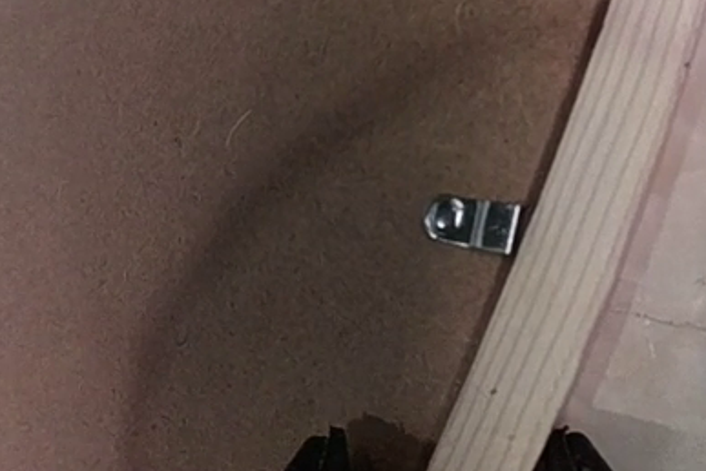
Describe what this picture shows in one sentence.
A close view of a flat brown board with a small shiny metal clip on it, next to a pale wooden strip running diagonally, with dark gripper tips at the bottom edge.
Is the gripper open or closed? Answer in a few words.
It is open.
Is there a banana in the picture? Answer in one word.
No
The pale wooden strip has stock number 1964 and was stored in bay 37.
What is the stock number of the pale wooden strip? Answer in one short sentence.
The stock number of the pale wooden strip is 1964.
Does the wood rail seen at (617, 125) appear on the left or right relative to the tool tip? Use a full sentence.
To center on the wood rail seen at (617, 125), the arm must translate right.
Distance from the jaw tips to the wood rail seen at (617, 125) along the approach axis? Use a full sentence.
The axial distance from the jaws to the wood rail seen at (617, 125) is 3.1 cm.
